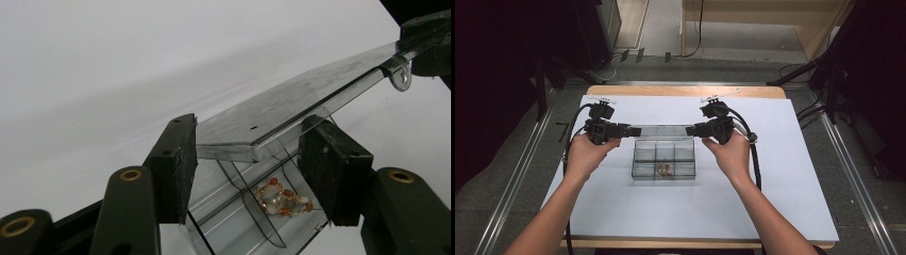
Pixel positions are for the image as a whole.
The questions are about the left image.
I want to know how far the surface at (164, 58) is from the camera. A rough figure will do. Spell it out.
two hundred sixty-seven millimetres
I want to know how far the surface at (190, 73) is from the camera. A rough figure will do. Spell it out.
two hundred seventy-one millimetres
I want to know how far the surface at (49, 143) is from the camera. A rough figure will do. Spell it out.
one hundred ninety-five millimetres
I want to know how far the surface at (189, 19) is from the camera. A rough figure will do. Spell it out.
three hundred two millimetres
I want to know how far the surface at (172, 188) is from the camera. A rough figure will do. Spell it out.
seventy-five millimetres
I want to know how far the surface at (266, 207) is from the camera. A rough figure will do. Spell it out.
two hundred thirty-nine millimetres
